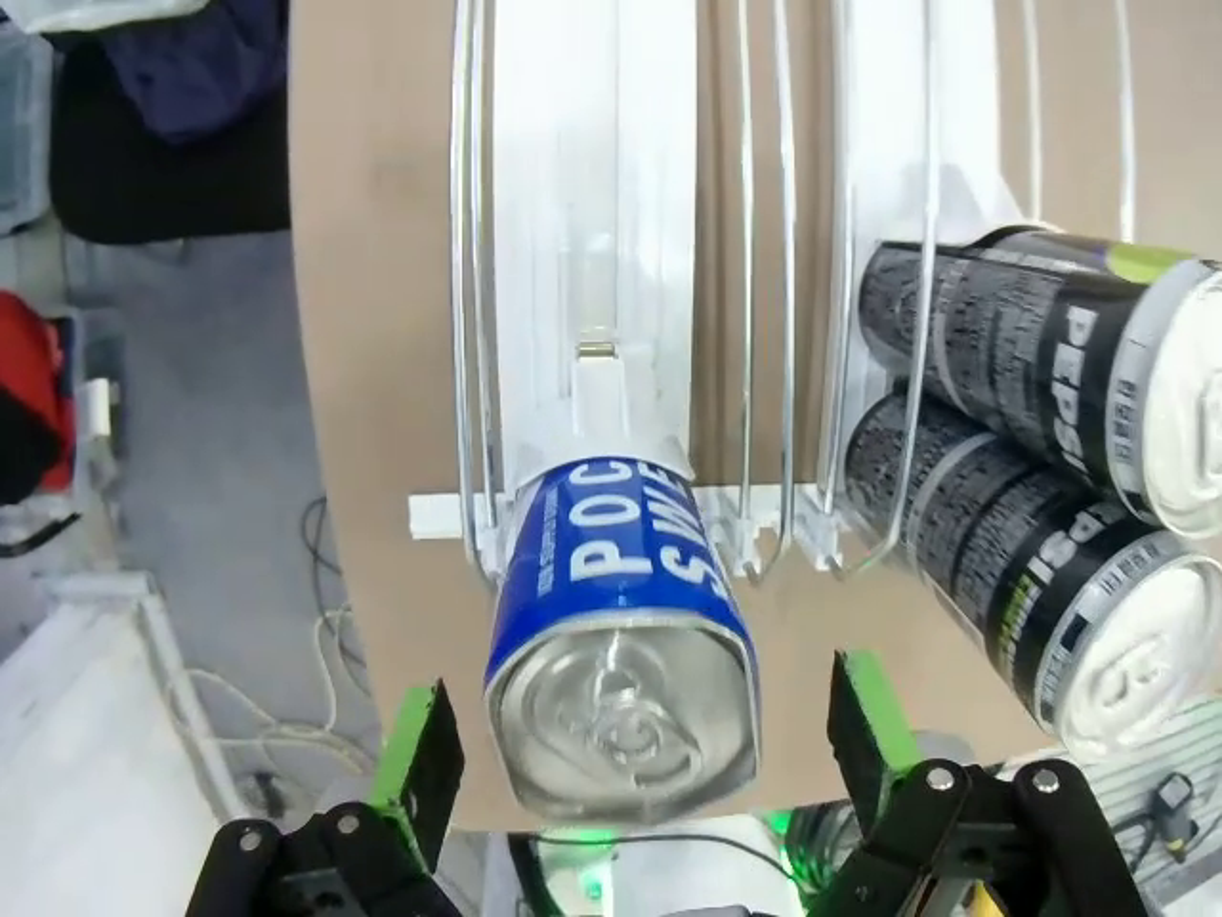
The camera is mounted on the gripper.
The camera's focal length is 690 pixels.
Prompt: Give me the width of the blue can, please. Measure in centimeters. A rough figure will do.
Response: 4

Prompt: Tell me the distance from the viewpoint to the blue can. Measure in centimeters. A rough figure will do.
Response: 11

